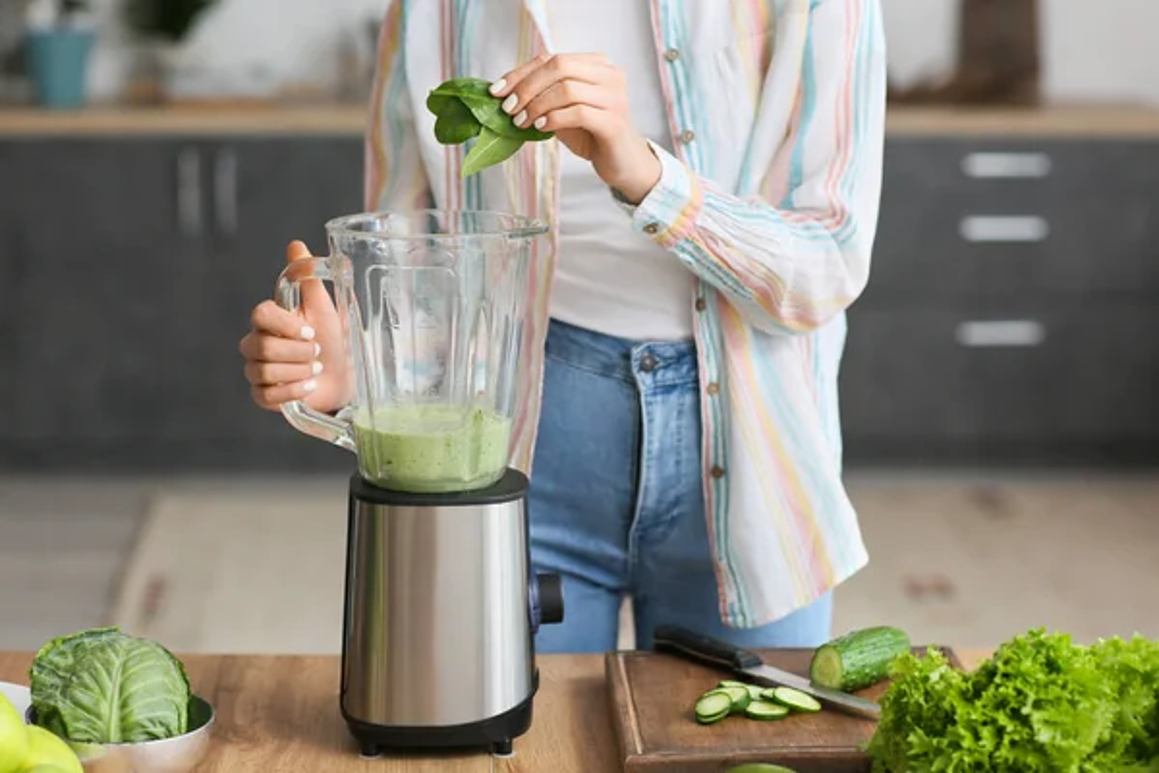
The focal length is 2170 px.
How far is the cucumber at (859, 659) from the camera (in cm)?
169.3
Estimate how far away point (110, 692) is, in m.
1.556
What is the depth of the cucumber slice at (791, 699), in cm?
165.8
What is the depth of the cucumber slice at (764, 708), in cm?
164.1
